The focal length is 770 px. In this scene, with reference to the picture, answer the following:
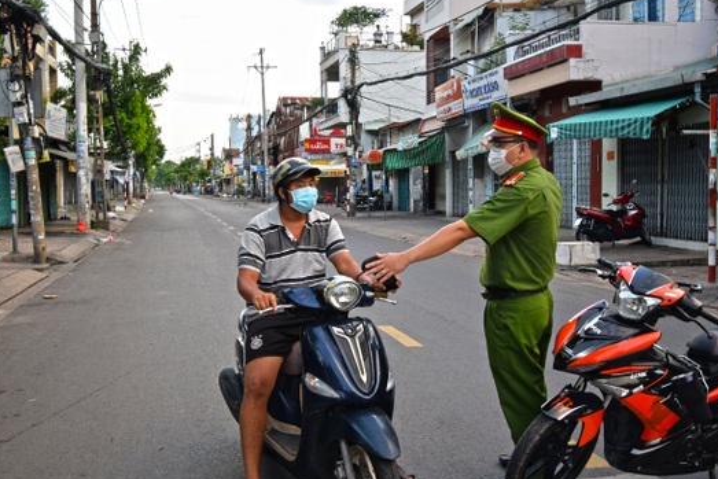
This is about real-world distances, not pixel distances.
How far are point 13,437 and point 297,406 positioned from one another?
2258mm

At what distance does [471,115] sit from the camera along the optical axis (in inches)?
1120

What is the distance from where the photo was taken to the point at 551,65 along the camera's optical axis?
19928 mm

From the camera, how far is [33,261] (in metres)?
15.1

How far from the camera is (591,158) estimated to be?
20204 millimetres

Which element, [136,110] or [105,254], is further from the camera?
[136,110]

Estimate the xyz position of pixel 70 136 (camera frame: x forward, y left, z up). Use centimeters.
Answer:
(3196, 1203, 430)

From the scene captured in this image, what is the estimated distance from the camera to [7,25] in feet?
47.1

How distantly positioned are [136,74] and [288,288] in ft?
124

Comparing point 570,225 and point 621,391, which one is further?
point 570,225

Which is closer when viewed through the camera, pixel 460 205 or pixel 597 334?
pixel 597 334

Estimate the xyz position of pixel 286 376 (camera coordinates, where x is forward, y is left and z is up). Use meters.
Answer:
(3.78, 0.36, -0.67)

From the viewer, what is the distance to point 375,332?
3562mm

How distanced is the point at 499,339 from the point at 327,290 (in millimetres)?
986

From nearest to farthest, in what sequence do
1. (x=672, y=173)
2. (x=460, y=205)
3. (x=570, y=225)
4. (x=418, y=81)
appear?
(x=672, y=173), (x=570, y=225), (x=460, y=205), (x=418, y=81)

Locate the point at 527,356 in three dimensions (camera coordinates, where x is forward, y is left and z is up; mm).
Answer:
(3778, -822, -568)

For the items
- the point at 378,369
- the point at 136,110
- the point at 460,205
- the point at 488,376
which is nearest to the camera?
the point at 378,369

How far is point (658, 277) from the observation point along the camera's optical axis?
3512mm

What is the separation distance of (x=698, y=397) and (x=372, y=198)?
124ft

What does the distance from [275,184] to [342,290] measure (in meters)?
0.81

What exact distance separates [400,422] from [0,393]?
10.4ft

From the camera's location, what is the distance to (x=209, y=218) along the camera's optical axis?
110 feet

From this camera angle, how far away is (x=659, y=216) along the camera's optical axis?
1696cm
